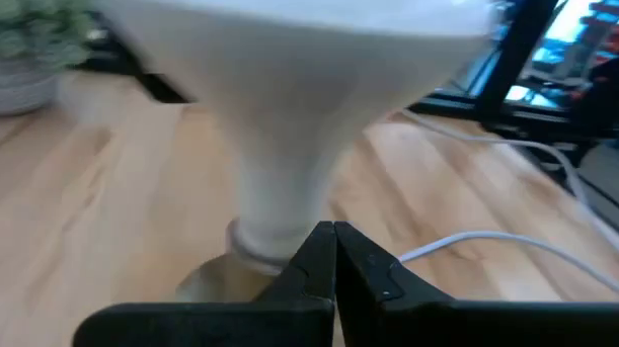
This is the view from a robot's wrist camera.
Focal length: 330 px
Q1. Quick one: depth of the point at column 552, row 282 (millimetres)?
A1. 261 millimetres

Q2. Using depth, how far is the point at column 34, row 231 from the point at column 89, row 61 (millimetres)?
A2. 289 millimetres

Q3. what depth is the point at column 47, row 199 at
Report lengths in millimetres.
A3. 228 millimetres

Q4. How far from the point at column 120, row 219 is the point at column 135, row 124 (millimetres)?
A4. 139 millimetres

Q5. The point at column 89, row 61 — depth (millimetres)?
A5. 409 millimetres

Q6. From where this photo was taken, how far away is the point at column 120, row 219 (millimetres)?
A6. 227 millimetres

